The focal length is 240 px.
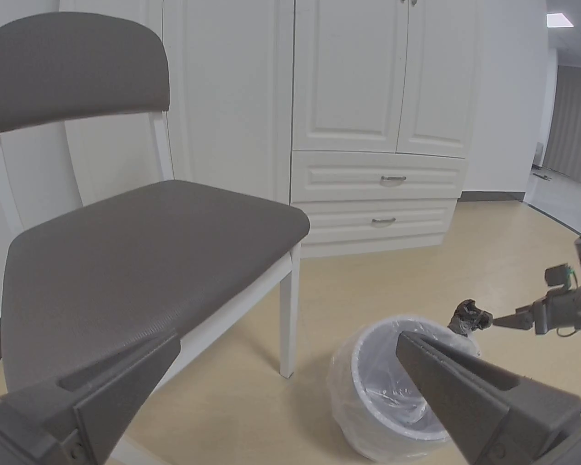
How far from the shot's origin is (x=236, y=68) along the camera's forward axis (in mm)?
608

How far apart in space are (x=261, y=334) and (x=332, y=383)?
334 mm

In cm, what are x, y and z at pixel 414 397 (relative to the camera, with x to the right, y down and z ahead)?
(22.7, 30.6, 35.8)

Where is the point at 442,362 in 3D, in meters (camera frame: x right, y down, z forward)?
(0.048, 0.042, 0.063)

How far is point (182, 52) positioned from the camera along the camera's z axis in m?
0.553

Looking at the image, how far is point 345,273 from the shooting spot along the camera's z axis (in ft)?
3.016

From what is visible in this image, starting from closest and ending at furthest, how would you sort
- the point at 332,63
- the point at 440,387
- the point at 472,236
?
the point at 440,387 → the point at 332,63 → the point at 472,236

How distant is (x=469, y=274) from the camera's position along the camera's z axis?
0.892 meters

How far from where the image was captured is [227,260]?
0.780ft

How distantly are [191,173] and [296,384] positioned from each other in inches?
27.59

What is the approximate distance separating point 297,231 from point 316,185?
21.84 inches

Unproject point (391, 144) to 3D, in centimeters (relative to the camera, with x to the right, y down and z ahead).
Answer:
(37.6, -32.2, 80.4)

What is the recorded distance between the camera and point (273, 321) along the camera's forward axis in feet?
2.322

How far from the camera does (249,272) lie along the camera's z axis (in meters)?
0.240

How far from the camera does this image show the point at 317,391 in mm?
512

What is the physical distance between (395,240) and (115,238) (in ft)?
3.429

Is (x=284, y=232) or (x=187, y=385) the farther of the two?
(x=187, y=385)

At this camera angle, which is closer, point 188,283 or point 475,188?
point 188,283

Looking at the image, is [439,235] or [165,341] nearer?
[165,341]

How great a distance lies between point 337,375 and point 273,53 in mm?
824

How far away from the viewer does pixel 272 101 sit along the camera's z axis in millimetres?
676

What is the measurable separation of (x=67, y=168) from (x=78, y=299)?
1072mm

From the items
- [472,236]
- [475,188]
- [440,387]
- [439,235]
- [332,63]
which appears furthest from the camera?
[475,188]
